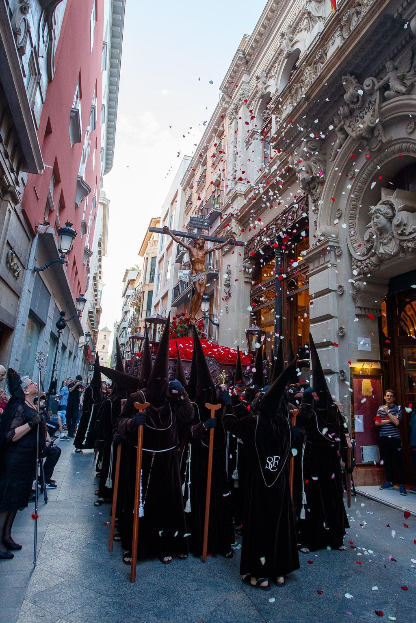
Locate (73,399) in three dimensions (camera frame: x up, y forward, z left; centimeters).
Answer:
(-329, 1614, 508)

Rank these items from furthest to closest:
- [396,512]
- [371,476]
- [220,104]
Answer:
[220,104]
[371,476]
[396,512]

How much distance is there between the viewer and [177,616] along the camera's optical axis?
11.7 feet

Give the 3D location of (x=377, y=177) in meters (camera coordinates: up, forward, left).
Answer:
(2.98, 8.85, -3.74)

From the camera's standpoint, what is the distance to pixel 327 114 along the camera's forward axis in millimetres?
9779

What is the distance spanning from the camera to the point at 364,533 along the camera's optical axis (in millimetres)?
5881

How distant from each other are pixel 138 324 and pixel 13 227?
40363 millimetres

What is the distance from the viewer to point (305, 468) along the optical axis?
18.4 ft

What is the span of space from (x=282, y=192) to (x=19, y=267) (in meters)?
8.30

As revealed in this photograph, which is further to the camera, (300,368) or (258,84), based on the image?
(258,84)

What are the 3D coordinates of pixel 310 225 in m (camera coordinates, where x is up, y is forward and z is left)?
(2.22, 10.43, -2.65)

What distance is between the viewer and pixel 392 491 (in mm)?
8123

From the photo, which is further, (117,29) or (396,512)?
(117,29)

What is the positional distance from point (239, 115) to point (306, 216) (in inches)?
350

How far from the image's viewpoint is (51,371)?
670 inches

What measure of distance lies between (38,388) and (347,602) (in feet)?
13.1

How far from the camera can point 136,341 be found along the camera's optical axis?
25.4 meters

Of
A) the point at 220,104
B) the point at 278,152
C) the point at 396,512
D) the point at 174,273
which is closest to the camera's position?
the point at 396,512

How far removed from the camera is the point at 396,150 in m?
8.02

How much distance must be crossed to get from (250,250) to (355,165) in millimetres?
6854

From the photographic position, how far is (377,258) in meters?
8.29

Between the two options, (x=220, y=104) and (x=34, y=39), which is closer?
(x=34, y=39)

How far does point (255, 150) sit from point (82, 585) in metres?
16.2
